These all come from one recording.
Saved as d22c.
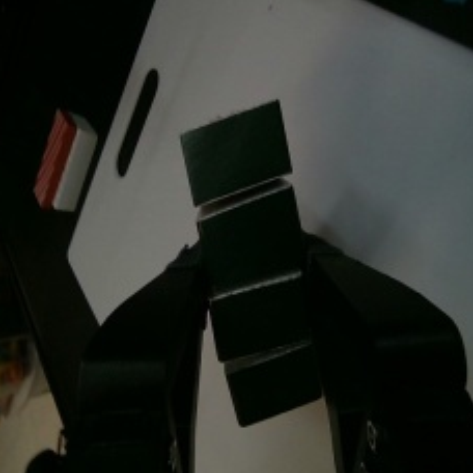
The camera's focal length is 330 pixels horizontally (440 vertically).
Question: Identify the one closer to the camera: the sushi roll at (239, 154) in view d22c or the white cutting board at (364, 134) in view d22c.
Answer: The sushi roll is in front.

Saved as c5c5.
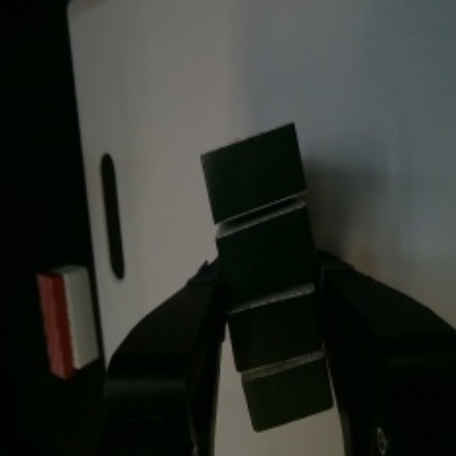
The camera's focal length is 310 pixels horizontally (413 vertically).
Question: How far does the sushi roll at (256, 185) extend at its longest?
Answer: It comes to about 3.5 cm.

